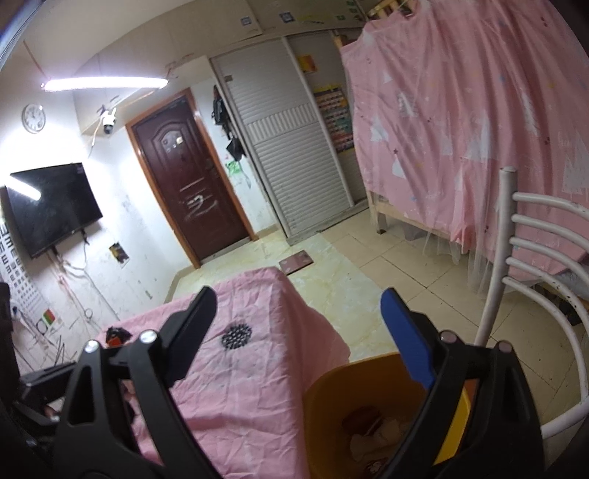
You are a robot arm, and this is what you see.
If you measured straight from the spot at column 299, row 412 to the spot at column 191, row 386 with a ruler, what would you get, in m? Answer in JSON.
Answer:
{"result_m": 0.148}
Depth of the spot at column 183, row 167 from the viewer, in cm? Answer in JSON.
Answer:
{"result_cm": 239.1}
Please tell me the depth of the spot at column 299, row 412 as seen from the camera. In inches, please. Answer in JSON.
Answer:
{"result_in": 6.7}
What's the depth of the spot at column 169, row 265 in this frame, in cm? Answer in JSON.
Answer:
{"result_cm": 252.7}
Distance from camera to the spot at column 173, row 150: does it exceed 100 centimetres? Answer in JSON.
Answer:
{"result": true}
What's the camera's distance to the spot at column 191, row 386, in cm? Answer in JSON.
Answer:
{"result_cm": 21.9}
